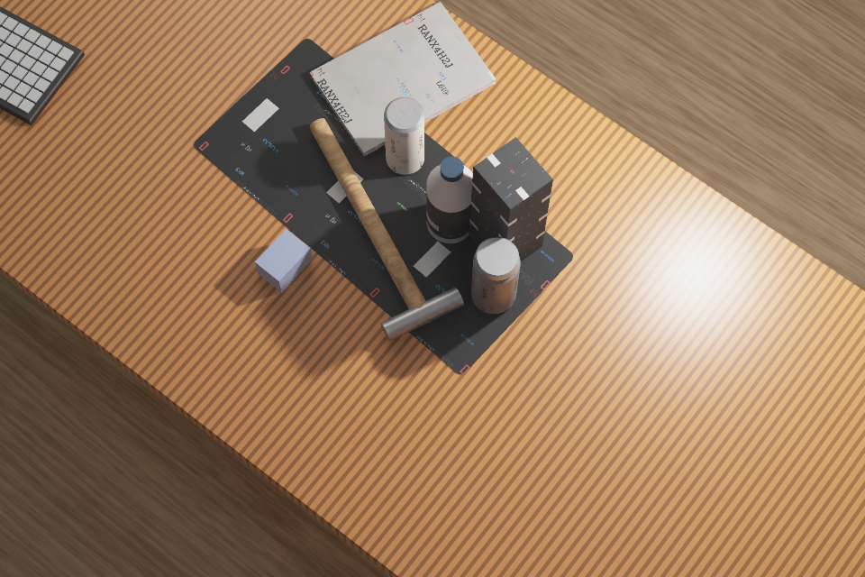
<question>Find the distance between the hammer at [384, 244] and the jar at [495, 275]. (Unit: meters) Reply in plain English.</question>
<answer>It comes to 0.2 m.</answer>
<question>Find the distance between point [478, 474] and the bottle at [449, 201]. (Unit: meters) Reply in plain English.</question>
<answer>It comes to 0.4 m.</answer>
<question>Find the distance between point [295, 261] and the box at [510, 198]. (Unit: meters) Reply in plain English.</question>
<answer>It comes to 0.3 m.</answer>
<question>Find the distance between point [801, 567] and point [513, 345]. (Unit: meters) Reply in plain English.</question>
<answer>It comes to 0.5 m.</answer>
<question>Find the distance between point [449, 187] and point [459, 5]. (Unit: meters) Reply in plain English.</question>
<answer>It comes to 1.1 m.</answer>
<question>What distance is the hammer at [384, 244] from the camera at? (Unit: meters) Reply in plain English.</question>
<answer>I'd say 2.2 m.</answer>
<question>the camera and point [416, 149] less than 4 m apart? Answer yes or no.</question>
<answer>Yes</answer>
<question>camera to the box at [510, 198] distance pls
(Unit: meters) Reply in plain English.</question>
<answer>The depth is 2.1 m.</answer>
